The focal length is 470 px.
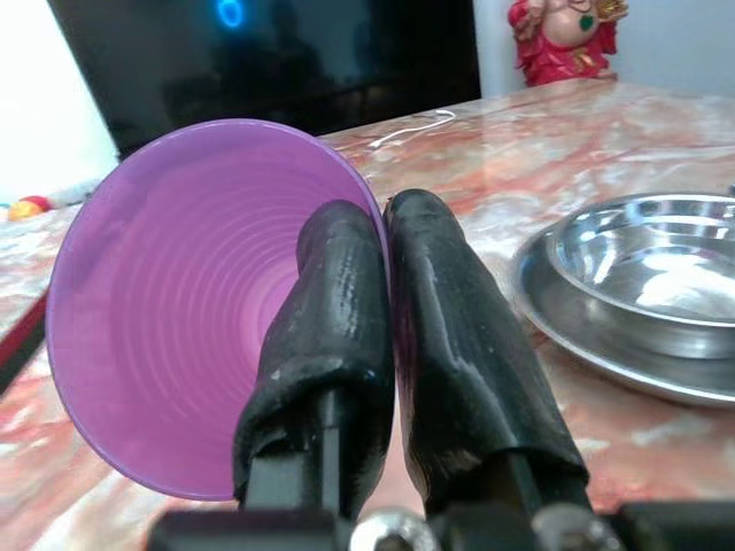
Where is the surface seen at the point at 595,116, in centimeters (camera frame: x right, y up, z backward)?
(34.4, 23.0, -69.3)

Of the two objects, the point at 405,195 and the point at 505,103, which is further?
the point at 505,103

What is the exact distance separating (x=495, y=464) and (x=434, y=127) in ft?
2.636

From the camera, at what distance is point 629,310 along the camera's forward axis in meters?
0.220

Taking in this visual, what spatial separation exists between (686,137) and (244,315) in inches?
23.70

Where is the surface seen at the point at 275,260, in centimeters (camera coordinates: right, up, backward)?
(-2.8, 0.3, -14.5)

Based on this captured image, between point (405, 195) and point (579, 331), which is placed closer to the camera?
point (405, 195)

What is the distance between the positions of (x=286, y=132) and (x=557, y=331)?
0.634 ft

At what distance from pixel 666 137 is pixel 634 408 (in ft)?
1.509

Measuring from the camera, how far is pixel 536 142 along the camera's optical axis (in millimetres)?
628

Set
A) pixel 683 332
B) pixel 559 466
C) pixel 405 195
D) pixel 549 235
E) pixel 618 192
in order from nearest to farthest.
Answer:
pixel 559 466, pixel 405 195, pixel 683 332, pixel 549 235, pixel 618 192

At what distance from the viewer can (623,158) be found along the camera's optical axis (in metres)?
0.518

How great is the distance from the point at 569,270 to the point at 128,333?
0.231 meters

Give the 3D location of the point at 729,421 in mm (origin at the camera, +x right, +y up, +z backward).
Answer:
(167, -70, -213)

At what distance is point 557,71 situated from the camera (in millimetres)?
1307

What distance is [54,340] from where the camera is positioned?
0.098 m

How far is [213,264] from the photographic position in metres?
0.136

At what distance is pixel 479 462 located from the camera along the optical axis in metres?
0.063

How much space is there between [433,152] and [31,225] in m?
0.703

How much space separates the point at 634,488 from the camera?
19.5 cm

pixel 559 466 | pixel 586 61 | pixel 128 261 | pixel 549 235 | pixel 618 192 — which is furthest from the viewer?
pixel 586 61

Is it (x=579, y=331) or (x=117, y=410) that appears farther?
(x=579, y=331)

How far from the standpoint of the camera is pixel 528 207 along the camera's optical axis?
45.2cm
